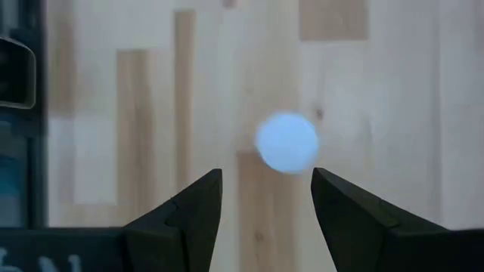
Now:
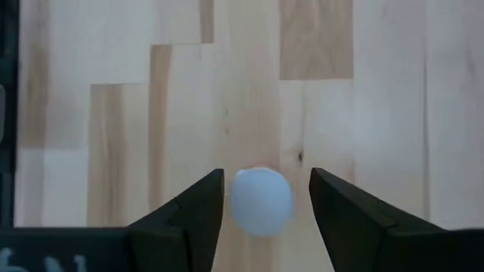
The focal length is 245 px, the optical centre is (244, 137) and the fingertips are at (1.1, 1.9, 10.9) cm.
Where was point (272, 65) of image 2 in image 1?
[291, 28]
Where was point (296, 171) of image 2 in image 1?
[315, 127]
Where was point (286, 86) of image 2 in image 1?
[305, 48]
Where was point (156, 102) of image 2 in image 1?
[180, 66]
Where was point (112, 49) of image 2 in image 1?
[135, 14]
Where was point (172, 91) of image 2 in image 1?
[195, 56]
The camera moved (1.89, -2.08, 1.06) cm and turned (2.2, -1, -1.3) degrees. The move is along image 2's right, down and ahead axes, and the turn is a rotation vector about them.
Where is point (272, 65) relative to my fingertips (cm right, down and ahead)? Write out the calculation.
Match in image 1: (291, 28)
Lens distortion: small
With the camera's turn undone = (291, 28) rotated by (-2.2, 1, 1.3) degrees = (297, 40)
Parallax in x = 297 − 272 = 25 px
Pixels from centre = 297 − 244 = 53 px
Depth = (focal length × move right − pixels from centre × move ahead) / parallax = (245 × 1.89 − 53 × 1.06) / 25 = (463.05 − 56.18) / 25 = 406.87 / 25 = 16.3 cm
Right of the camera = (x − centre x) × depth / focal length = (272 − 244) × 16.3 / 245 = 1.9 cm
Down from the camera = (y − centre y) × depth / focal length = (65 − 137) × 16.3 / 245 = -4.8 cm
Offset = (right, down, depth) − fingertips = (1.9, -4.8, 16.3) − (1.1, 1.9, 10.9) = (0.8, -6.7, 5.4) cm
Is that point where the fingertips would close? no
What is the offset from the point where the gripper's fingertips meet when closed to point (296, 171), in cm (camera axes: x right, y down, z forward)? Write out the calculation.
Match in image 1: (315, 127)
Lens distortion: small
With the camera's turn undone = (315, 127) rotated by (-2.2, 1, 1.3) degrees = (320, 138)
Parallax in y = 138 − 171 = -33 px
Pixels from centre = 138 − 137 = 1 px
Depth = (focal length × move down − pixels from centre × move ahead) / parallax = (245 × (-2.08) − 1 × 1.06) / (-33) = (-509.6 − 1.06) / (-33) = -510.66 / (-33) = 15.5 cm
Right of the camera = (x − centre x) × depth / focal length = (296 − 244) × 15.5 / 245 = 3.3 cm
Down from the camera = (y − centre y) × depth / focal length = (171 − 137) × 15.5 / 245 = 2.2 cm
Offset = (right, down, depth) − fingertips = (3.3, 2.2, 15.5) − (1.1, 1.9, 10.9) = (2.2, 0.3, 4.6) cm
Is that point where the fingertips would close? no
